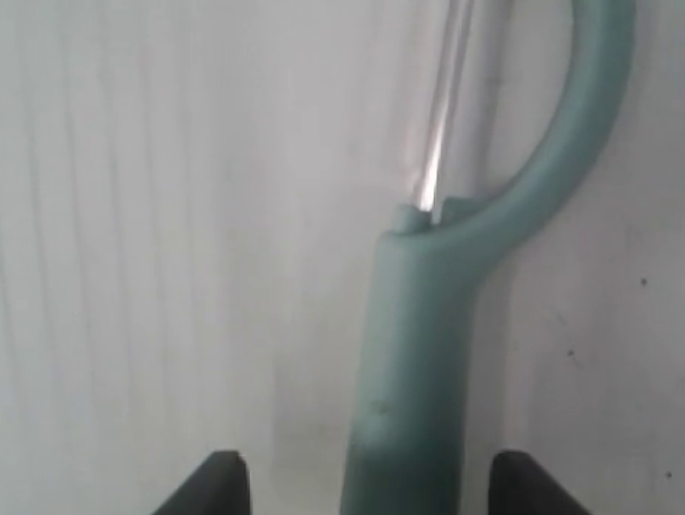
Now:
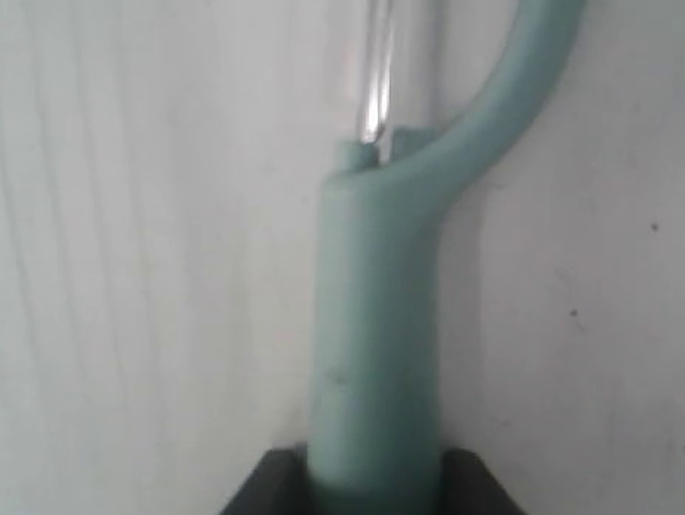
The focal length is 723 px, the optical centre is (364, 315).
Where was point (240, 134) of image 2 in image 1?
[309, 195]
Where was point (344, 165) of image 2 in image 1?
[401, 227]
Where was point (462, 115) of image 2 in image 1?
[503, 185]
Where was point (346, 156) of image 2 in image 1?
[403, 220]
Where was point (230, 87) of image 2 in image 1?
[303, 155]
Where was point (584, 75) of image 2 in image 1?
[610, 155]
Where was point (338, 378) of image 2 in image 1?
[386, 409]
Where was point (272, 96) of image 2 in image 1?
[339, 164]
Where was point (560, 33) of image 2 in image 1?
[591, 119]
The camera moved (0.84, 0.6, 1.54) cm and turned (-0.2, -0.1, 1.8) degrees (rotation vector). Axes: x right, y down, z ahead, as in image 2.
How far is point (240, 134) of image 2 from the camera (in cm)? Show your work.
In image 1: (309, 195)
Lens distortion: small
Corrected for the turn = (309, 195) rotated by (0.2, 0.1, -1.8) degrees = (306, 194)
Parallax in x = 306 − 240 = 66 px
Pixels from centre = 306 − 364 = -58 px
Depth = (focal length × move right − pixels from centre × move ahead) ÷ parallax = (723 × 0.84 − (-58) × 1.54) ÷ 66 = (607.32 − (-89.32)) ÷ 66 = 696.64 ÷ 66 = 10.6 cm
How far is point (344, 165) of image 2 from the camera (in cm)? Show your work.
In image 1: (401, 227)
Lens distortion: small
Corrected for the turn = (401, 227) rotated by (0.2, 0.1, -1.8) degrees = (399, 223)
Parallax in y = 223 − 165 = 58 px
Pixels from centre = 223 − 315 = -92 px
Depth = (focal length × move down − pixels from centre × move ahead) ÷ parallax = (723 × 0.6 − (-92) × 1.54) ÷ 58 = (433.8 − (-141.68)) ÷ 58 = 575.48 ÷ 58 = 9.9 cm
